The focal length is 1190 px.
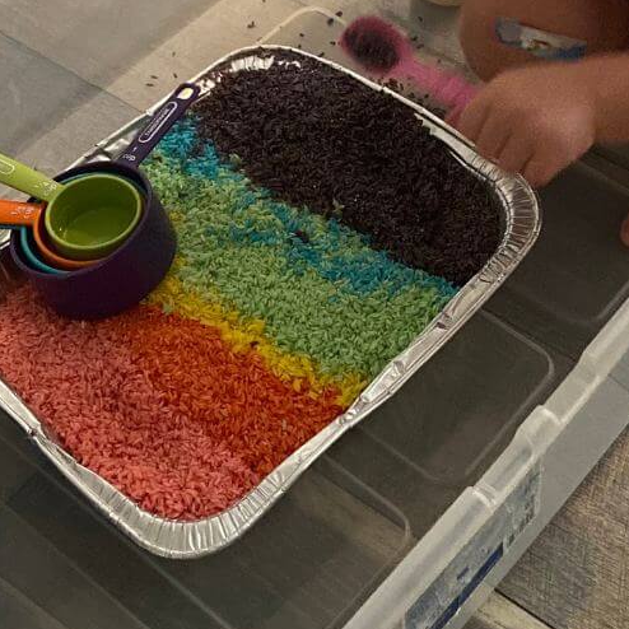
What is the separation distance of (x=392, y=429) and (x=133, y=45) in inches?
16.0

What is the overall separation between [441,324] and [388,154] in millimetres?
146

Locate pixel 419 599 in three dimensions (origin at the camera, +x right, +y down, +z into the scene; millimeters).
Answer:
(55, 148, 631)

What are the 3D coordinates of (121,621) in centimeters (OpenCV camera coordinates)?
(-11, 18, 72)

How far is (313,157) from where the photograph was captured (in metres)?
0.83

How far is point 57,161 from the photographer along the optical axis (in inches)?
35.7

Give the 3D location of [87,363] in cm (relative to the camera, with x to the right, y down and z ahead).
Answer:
(-14, 3, 76)

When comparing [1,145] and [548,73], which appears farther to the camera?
[1,145]

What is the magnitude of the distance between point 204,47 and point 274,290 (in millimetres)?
275

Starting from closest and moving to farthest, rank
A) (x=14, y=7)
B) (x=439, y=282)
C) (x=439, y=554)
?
1. (x=439, y=554)
2. (x=439, y=282)
3. (x=14, y=7)

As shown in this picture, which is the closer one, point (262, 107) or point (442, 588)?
point (442, 588)

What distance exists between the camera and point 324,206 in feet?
2.68

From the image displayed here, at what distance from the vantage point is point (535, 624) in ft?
2.37

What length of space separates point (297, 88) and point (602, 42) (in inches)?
8.7

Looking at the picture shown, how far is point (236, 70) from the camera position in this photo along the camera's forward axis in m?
0.88

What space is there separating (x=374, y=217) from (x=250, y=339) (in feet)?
0.40

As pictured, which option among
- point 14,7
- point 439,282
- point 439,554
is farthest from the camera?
point 14,7

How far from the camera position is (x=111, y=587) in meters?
0.73

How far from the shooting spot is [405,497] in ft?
2.44

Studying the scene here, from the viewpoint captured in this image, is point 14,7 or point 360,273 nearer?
point 360,273

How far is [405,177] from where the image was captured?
0.82m

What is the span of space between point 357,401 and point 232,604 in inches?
5.6

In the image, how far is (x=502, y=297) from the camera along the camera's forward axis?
81 cm
